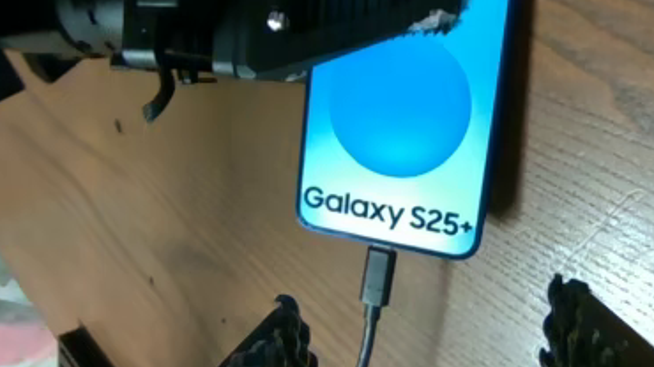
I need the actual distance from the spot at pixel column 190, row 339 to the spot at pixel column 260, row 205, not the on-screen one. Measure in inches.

Around 6 in.

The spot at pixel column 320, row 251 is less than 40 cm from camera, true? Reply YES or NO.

YES

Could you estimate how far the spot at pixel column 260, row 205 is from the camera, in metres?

Estimated at 0.34 m.

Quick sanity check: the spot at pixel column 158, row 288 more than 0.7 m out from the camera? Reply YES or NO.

NO

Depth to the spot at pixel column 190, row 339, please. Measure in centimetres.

It's 44 cm away.

